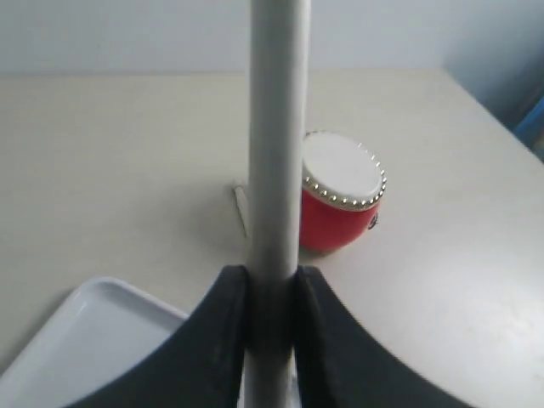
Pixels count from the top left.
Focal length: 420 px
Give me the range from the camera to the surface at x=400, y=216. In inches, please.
24.4
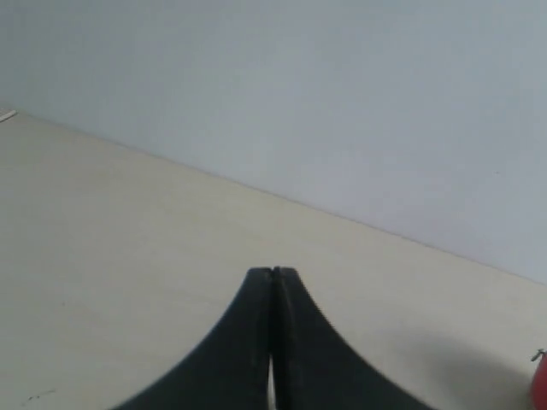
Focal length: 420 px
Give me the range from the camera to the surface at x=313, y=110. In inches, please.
24.9
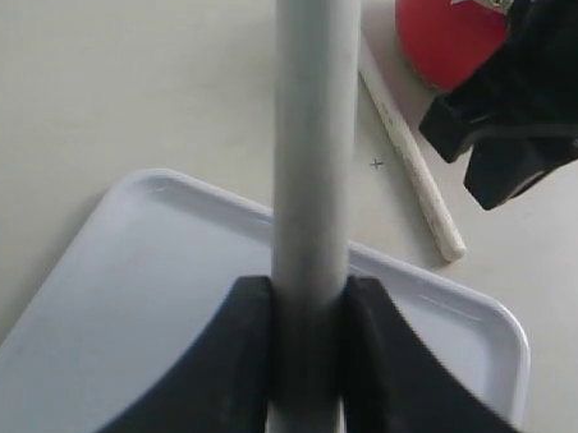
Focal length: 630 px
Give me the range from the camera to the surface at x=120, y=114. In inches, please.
16.6
